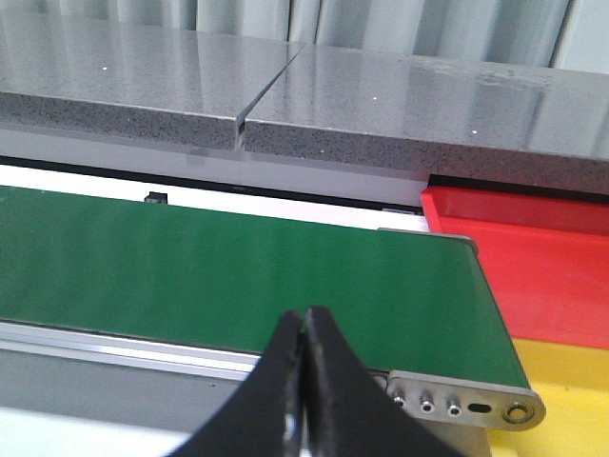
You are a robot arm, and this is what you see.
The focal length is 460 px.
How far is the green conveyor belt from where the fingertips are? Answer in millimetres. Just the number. 229
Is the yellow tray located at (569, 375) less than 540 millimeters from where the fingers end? yes
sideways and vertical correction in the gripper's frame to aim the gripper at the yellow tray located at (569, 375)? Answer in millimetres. 186 right, 148 down
